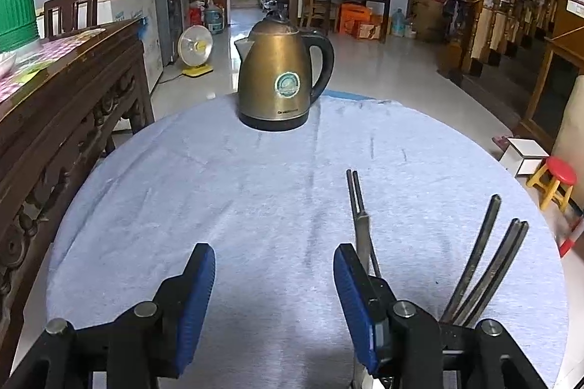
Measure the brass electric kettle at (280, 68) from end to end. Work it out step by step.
True size ≈ 21.6 cm
Endpoints: (257, 129), (296, 28)
Apparent size = √((296 − 257)² + (129 − 28)²) = 108 px
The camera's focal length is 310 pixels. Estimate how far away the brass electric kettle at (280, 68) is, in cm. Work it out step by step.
Distance = focal length × true size / apparent size = 310 × 21.6 / 108 = 62.0 cm
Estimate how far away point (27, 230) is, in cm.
33.3
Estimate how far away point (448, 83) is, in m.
2.688
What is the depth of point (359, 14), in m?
3.671
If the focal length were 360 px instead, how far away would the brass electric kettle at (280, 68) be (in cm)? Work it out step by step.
Distance = focal length × true size / apparent size = 360 × 21.6 / 108 = 72.0 cm
